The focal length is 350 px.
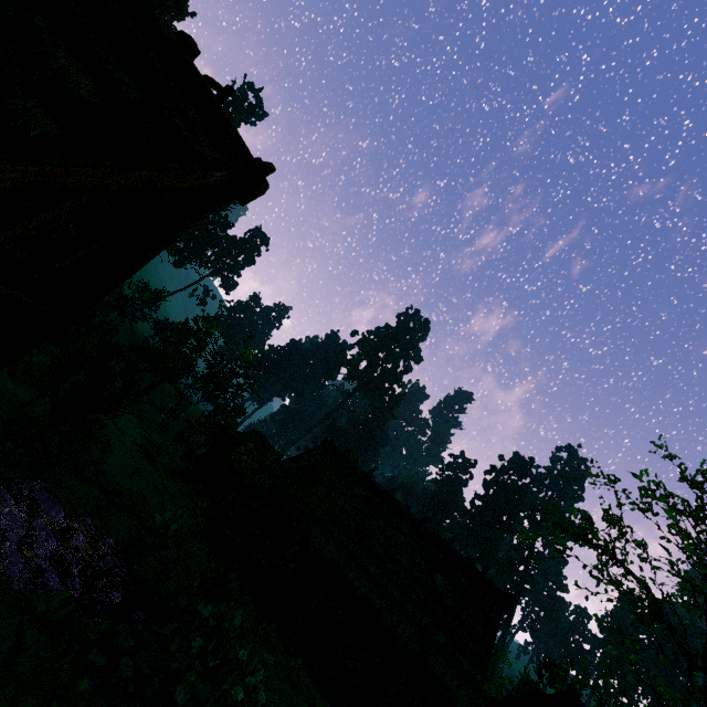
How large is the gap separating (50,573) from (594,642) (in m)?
99.7

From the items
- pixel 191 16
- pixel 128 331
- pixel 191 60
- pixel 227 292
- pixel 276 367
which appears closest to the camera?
pixel 191 60

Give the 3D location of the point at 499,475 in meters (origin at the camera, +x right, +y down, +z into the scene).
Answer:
(29.58, 24.67, 71.44)

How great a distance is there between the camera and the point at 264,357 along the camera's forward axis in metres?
73.9

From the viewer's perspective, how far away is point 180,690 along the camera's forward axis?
26.1 ft

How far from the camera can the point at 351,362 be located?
77250mm

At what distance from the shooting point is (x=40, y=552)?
370 inches

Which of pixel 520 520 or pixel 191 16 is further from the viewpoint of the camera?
pixel 520 520

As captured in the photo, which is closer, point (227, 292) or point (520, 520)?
point (227, 292)

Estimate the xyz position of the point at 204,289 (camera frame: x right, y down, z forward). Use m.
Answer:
(-29.19, -12.48, 69.44)

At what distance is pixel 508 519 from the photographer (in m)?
69.9

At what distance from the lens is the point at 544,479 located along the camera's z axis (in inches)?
3014

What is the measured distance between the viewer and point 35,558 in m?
8.67

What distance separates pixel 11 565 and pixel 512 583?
76046mm

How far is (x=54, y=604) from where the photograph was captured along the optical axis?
267 inches

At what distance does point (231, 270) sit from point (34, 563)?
6475 cm

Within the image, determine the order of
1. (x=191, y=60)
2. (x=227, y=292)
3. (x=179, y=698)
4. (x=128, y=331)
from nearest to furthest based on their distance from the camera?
(x=191, y=60) → (x=179, y=698) → (x=128, y=331) → (x=227, y=292)

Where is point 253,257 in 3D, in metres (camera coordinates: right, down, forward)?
(-19.94, -19.06, 70.50)

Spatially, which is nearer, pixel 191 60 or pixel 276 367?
pixel 191 60

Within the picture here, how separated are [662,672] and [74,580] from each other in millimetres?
113337

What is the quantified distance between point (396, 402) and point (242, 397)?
125ft

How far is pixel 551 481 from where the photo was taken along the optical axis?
252 ft

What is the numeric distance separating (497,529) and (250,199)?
7863 cm
